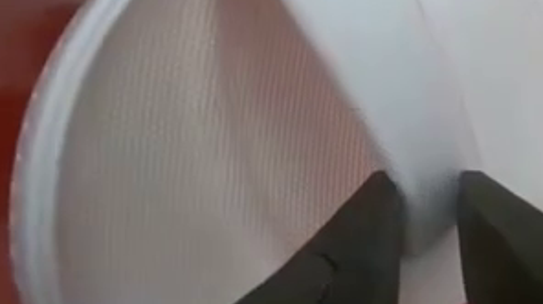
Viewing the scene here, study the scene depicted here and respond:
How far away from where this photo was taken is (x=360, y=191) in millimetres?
98

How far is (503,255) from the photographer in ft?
0.257

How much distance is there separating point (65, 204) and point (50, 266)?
12 millimetres

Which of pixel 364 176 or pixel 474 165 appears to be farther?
pixel 364 176

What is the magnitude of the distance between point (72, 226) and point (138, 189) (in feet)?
0.048

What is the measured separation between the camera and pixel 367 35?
10.6 cm

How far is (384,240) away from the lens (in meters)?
0.079

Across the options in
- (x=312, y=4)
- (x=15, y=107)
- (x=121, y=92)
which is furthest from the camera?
(x=15, y=107)

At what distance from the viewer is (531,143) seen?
119 mm

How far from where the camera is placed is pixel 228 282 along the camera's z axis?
14.6cm

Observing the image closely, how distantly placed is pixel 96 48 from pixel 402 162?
0.061 m

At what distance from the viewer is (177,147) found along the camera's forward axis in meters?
0.136

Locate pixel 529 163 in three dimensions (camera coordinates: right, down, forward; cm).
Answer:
(5.4, 0.3, 11.9)

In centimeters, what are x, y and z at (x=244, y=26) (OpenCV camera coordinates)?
(-0.5, -2.7, 13.0)

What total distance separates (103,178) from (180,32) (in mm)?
34

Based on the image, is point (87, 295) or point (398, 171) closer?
point (398, 171)

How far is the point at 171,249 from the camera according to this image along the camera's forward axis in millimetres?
140

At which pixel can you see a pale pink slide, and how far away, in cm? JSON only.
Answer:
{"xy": [386, 26], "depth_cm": 10.7}
